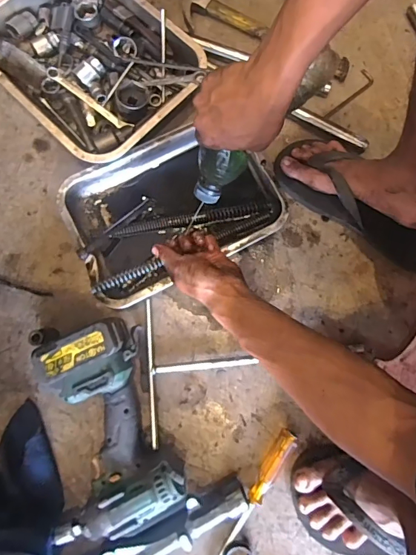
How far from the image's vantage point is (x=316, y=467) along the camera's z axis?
0.608m

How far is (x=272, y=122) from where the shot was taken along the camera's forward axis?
355 mm

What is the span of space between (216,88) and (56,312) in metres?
0.434

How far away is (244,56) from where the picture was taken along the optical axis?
0.661m

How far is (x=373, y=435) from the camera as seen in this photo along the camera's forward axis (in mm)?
365

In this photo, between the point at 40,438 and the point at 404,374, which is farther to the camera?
the point at 40,438

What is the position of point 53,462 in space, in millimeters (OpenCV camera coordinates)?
(-199, 229, 626)

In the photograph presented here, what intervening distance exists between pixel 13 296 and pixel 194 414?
318mm

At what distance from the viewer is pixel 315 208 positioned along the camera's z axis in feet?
2.115

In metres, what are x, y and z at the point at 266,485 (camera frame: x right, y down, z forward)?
(0.079, 0.260, 0.616)

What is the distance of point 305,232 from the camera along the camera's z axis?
65.3cm

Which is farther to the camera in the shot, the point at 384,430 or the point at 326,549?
the point at 326,549

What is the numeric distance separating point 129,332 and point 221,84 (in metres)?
0.392

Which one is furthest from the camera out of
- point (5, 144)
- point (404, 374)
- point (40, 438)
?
point (5, 144)

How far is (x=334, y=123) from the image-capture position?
644mm

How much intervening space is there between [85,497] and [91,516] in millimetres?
54

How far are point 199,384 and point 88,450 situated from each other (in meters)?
0.169

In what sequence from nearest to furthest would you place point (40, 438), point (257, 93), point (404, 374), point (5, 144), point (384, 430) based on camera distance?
1. point (257, 93)
2. point (384, 430)
3. point (404, 374)
4. point (40, 438)
5. point (5, 144)

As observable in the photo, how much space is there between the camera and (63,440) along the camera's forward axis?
644 millimetres

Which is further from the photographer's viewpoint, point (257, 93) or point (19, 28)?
point (19, 28)

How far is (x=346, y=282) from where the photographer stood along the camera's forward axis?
2.123ft

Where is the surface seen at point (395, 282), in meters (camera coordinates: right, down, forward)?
(0.290, 0.002, 0.643)

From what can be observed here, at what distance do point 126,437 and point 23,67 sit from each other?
592 mm
